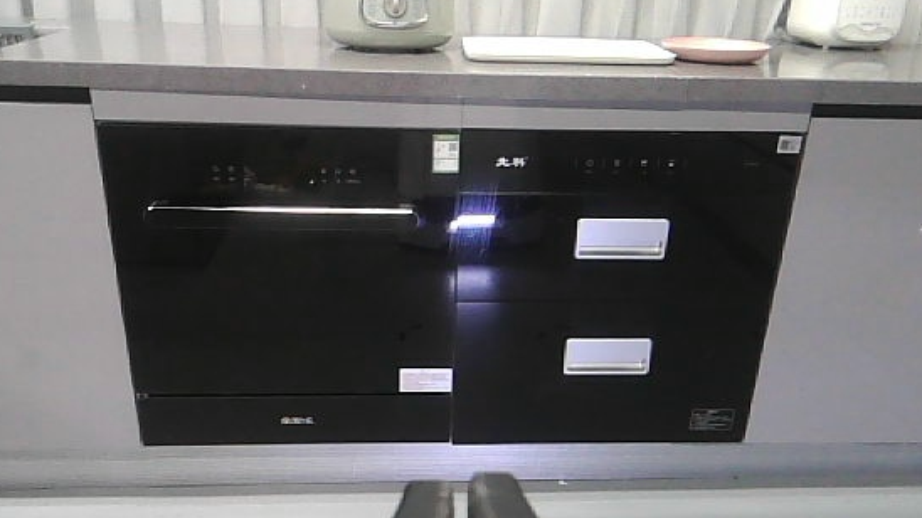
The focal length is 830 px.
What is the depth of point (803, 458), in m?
1.721
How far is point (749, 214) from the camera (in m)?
1.479
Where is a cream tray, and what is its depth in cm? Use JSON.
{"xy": [567, 51], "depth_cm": 158.4}
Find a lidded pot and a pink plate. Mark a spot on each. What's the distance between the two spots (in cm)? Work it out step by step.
Lidded pot: pixel (387, 7), depth ≈ 145.7 cm
Pink plate: pixel (717, 51), depth ≈ 148.4 cm
Gap in the image plane ≈ 58.6 cm
Depth gap = 148.4 − 145.7 = 2.7 cm
Total distance = √(gap in the image plane² + depth gap²) = √(58.6² + 2.7²) = 58.7 cm
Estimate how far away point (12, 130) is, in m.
1.327
